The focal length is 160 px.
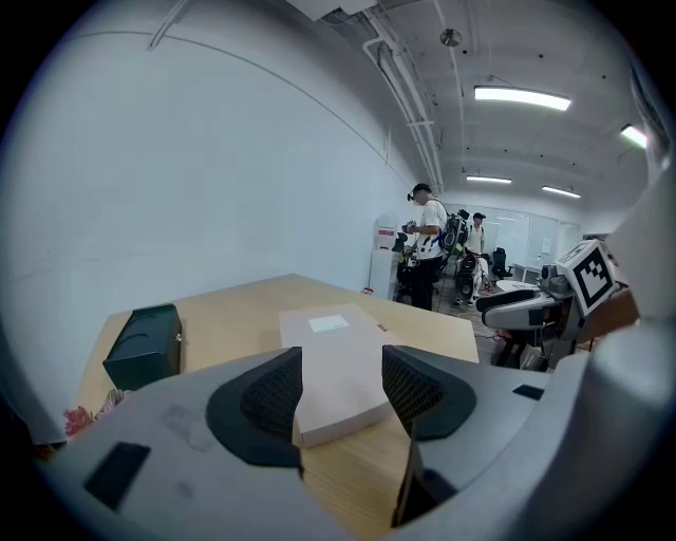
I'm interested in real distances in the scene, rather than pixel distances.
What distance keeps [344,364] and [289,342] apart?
4.51 inches

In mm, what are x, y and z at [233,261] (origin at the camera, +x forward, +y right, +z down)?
(714, -532, -40)

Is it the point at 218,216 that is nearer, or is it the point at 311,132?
the point at 218,216

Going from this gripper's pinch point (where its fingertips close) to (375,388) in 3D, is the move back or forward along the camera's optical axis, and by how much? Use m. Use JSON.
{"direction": "forward", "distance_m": 0.083}

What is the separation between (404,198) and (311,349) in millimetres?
2996

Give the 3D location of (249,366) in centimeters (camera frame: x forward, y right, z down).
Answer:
(6.5, -4.4, 4.7)

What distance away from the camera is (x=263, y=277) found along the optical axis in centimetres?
86.4

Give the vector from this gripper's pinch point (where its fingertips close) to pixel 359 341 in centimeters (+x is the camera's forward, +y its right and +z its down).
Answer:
(19.0, 3.1, 9.1)

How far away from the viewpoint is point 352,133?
125.7 cm

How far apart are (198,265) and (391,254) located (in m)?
1.776

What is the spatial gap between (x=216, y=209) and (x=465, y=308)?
3.169 m

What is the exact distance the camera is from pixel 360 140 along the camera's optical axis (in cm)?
137.5

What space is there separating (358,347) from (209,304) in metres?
0.570

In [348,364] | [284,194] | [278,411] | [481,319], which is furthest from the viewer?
[481,319]

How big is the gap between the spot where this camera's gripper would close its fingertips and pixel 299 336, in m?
0.232

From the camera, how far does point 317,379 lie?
206 mm

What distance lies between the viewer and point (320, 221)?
116.0 cm

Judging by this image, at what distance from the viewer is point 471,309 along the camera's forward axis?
6.978ft

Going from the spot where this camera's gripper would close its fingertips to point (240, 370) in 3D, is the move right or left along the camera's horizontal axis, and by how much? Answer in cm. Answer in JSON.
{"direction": "left", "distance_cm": 5.4}

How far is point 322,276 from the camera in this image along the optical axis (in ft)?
4.224

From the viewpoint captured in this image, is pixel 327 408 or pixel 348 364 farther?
pixel 348 364

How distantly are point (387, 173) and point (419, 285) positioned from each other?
1.542 m

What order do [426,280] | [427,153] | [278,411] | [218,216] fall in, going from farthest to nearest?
[427,153]
[426,280]
[218,216]
[278,411]

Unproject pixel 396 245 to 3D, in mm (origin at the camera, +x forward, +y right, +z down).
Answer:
(2025, 748, -316)

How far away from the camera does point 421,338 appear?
0.398 meters

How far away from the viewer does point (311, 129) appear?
35.42 inches

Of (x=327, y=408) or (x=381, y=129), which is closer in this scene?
(x=327, y=408)
